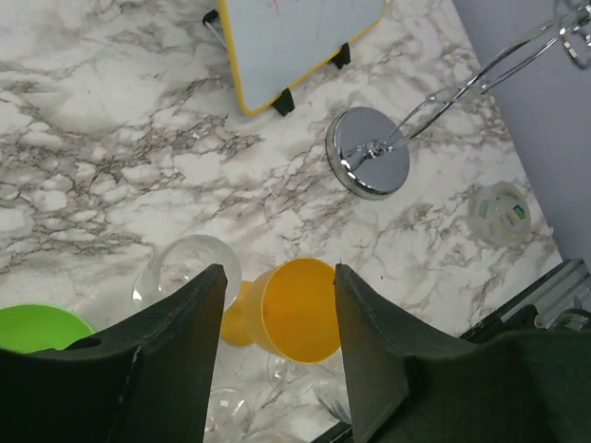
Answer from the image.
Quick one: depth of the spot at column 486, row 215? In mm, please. Somewhere near 642 millimeters.
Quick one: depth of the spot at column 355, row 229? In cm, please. It's about 54.1 centimeters away.
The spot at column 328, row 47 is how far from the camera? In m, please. 0.543 meters or so.
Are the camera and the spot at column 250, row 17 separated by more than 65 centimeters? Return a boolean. false
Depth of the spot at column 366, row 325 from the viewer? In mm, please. The spot at column 366, row 325 sits about 87 millimeters away.
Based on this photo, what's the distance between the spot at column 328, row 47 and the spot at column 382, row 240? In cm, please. Best guess: 29.6 centimeters.
